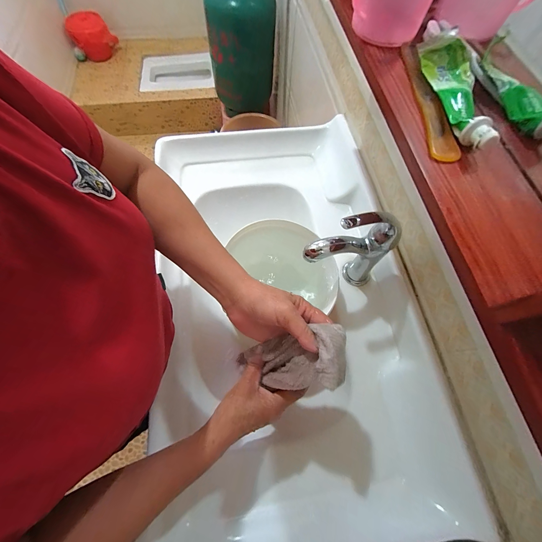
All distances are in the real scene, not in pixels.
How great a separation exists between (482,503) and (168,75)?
100.84 inches

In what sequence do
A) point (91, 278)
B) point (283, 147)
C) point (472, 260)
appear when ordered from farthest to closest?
point (283, 147) → point (472, 260) → point (91, 278)

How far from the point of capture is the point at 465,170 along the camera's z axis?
238 millimetres

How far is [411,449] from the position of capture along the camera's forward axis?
1.295 feet

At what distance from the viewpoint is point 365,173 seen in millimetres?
550

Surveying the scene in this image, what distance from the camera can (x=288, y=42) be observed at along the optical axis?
1045 millimetres

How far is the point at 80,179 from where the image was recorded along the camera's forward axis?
193 millimetres

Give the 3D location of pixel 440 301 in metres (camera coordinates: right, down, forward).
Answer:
(0.267, 0.049, 0.391)

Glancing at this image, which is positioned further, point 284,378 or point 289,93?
point 289,93

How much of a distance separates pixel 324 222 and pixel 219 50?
1116 mm

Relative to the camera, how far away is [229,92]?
1.314m

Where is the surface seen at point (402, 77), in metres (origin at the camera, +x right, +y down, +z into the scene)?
(0.154, -0.226, 0.291)

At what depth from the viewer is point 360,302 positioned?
51.0cm

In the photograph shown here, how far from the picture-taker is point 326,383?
0.242 meters

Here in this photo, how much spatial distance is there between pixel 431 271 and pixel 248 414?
35.3 cm

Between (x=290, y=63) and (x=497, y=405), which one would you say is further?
(x=290, y=63)

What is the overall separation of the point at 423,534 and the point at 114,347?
46.2 cm

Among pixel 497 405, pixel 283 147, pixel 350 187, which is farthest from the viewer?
pixel 283 147

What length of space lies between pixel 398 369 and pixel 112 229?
19.02 inches

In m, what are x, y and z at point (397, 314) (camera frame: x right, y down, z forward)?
(0.240, 0.083, 0.473)

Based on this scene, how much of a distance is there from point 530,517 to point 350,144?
0.672 m

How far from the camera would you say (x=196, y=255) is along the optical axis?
290mm
